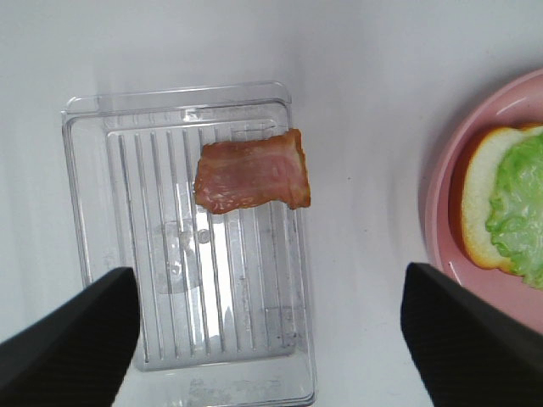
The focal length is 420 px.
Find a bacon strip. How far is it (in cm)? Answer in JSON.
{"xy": [242, 174], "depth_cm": 28.7}
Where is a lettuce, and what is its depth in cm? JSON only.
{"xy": [513, 224], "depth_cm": 27.5}
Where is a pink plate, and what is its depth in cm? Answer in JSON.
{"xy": [515, 105], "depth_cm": 29.1}
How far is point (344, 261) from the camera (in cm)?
30.3
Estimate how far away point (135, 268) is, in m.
0.298
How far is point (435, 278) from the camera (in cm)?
10.6
